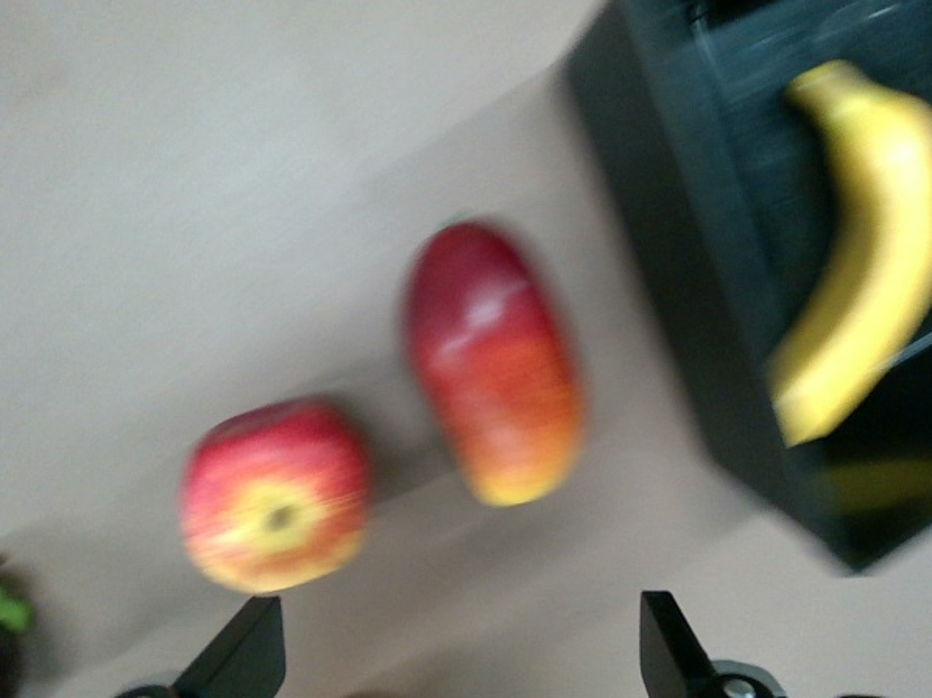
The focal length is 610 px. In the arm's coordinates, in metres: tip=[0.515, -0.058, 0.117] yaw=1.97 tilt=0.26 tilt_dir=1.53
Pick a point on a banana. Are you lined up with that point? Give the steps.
Banana: at (875, 293)
Where the gripper would land: (418, 463)
Offset right in the image ≈ 0.222 m
Offset up in the image ≈ 0.073 m
Image right, in the arm's axes = (cos(yaw), sin(yaw)) = (cos(1.97), sin(1.97)) = (-0.389, 0.921)
Image up, in the arm's axes = (-sin(yaw), cos(yaw)) = (-0.921, -0.389)
Move = offset right · image right + offset up · image up = 0.222 · (-0.389, 0.921) + 0.073 · (-0.921, -0.389) = (-0.154, 0.176) m
Goal = tip + move = (0.515, -0.058) + (-0.154, 0.176) = (0.361, 0.118) m
Length of the move = √((-0.154)² + 0.176²) = 0.234 m
Lined up (within 0.02 m)? 0.234 ≥ 0.02, so no
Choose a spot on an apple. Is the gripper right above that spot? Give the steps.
Apple: at (276, 493)
Where the gripper would land: (418, 463)
Offset right in the image ≈ -0.055 m
Offset up in the image ≈ 0.014 m (as if seen from straight overhead; perspective puts the point's pixel below the landing spot)
Image right, in the arm's axes = (cos(yaw), sin(yaw)) = (cos(1.97), sin(1.97)) = (-0.389, 0.921)
Image up, in the arm's axes = (-sin(yaw), cos(yaw)) = (-0.921, -0.389)
Move = offset right · image right + offset up · image up = -0.055 · (-0.389, 0.921) + 0.014 · (-0.921, -0.389) = (0.009, -0.056) m
Goal = tip + move = (0.515, -0.058) + (0.009, -0.056) = (0.524, -0.114) m
Length of the move = √(0.009² + (-0.056)²) = 0.057 m
Lined up (within 0.02 m)? 0.057 ≥ 0.02, so no
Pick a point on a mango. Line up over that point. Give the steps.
Mango: at (494, 362)
Where the gripper would land: (418, 463)
Offset right in the image ≈ 0.025 m
Offset up in the image ≈ 0.055 m
Image right, in the arm's axes = (cos(yaw), sin(yaw)) = (cos(1.97), sin(1.97)) = (-0.389, 0.921)
Image up, in the arm's axes = (-sin(yaw), cos(yaw)) = (-0.921, -0.389)
Move = offset right · image right + offset up · image up = 0.025 · (-0.389, 0.921) + 0.055 · (-0.921, -0.389) = (-0.060, 0.002) m
Goal = tip + move = (0.515, -0.058) + (-0.060, 0.002) = (0.455, -0.056) m
Length of the move = √((-0.060)² + 0.002²) = 0.060 m
Already lined up (within 0.02 m)? 0.060 ≥ 0.02, so no
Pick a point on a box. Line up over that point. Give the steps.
Box: at (672, 293)
Where the gripper would land: (418, 463)
Offset right in the image ≈ 0.109 m
Offset up in the image ≈ 0.077 m
Image right, in the arm's axes = (cos(yaw), sin(yaw)) = (cos(1.97), sin(1.97)) = (-0.389, 0.921)
Image up, in the arm's axes = (-sin(yaw), cos(yaw)) = (-0.921, -0.389)
Move = offset right · image right + offset up · image up = 0.109 · (-0.389, 0.921) + 0.077 · (-0.921, -0.389) = (-0.113, 0.070) m
Goal = tip + move = (0.515, -0.058) + (-0.113, 0.070) = (0.402, 0.012) m
Length of the move = √((-0.113)² + 0.070²) = 0.133 m
Already lined up (within 0.02 m)? 0.133 ≥ 0.02, so no
